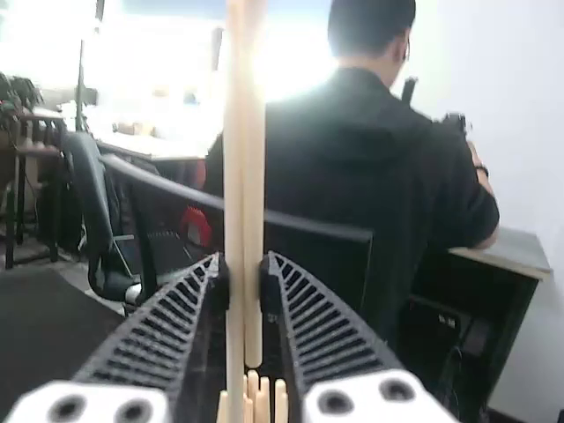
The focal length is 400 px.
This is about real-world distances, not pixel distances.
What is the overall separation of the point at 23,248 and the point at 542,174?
2.493 m

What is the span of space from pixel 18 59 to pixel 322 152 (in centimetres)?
213.0

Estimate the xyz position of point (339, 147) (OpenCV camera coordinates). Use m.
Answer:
(0.092, -0.085, 0.586)

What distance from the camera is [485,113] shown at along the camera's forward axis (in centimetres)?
160.5

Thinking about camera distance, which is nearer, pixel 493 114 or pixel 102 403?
pixel 102 403

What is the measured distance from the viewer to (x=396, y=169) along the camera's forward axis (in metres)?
0.581

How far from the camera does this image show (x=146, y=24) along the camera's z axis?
207.9cm

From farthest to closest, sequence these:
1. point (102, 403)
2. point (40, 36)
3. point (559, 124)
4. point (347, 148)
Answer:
point (40, 36) → point (559, 124) → point (347, 148) → point (102, 403)

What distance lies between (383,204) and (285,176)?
15.1 cm

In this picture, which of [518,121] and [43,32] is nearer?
[518,121]

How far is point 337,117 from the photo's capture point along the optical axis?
59.6 centimetres

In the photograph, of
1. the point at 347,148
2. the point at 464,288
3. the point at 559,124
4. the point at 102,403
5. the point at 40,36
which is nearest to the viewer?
the point at 102,403

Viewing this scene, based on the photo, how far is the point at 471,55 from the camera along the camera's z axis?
1614mm

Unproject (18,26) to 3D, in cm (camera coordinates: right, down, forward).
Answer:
(-130.6, -90.6, 202.0)

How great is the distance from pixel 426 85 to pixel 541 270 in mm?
948

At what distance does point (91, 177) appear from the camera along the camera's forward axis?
3.593ft

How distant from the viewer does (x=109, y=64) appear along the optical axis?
2130 mm

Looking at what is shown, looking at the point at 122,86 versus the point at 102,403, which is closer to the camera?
the point at 102,403

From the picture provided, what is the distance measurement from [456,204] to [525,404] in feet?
4.630

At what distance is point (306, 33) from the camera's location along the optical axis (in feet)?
6.007

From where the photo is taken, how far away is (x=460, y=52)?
5.360 ft

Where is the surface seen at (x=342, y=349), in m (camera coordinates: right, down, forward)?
(0.015, 0.032, 0.091)

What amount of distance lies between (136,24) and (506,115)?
1.803m
